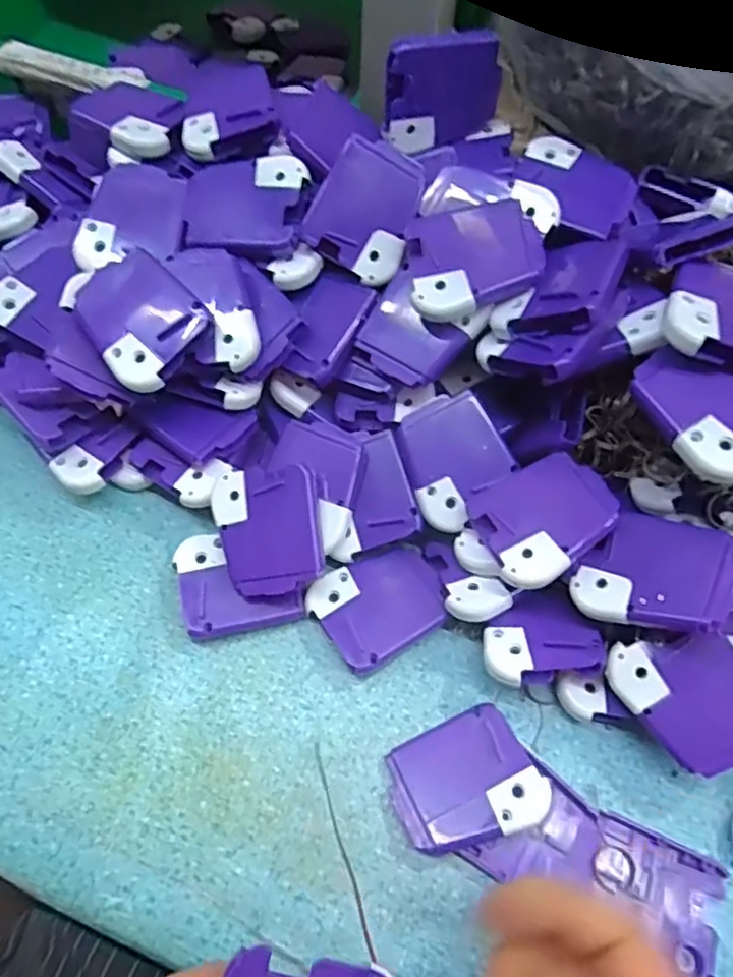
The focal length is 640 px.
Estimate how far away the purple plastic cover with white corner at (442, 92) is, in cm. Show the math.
Edges: (441, 33), (440, 147)
Real size ≈ 5.9 cm
Apparent size = sqrt((441 - 440)^2 + (147 - 33)^2) = 114 px
Distance from the camera = focal length * real size / apparent size = 640 * 5.9 / 114 = 33.1 cm
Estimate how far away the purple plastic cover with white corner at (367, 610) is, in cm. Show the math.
Edges: (328, 638), (431, 565)
Real size ≈ 6.3 cm
Apparent size = sqrt((431 - 328)^2 + (638 - 565)^2) = 126 px
Distance from the camera = focal length * real size / apparent size = 640 * 6.3 / 126 = 32.0 cm
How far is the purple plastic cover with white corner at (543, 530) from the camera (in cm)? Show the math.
Edges: (489, 550), (606, 485)
Real size ≈ 6.3 cm
Apparent size = sqrt((606 - 489)^2 + (550 - 485)^2) = 134 px
Distance from the camera = focal length * real size / apparent size = 640 * 6.3 / 134 = 30.1 cm
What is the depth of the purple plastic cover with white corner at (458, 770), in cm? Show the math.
Edges: (399, 820), (529, 755)
Real size ≈ 6.4 cm
Apparent size = sqrt((529 - 399)^2 + (820 - 755)^2) = 145 px
Distance from the camera = focal length * real size / apparent size = 640 * 6.4 / 145 = 28.2 cm
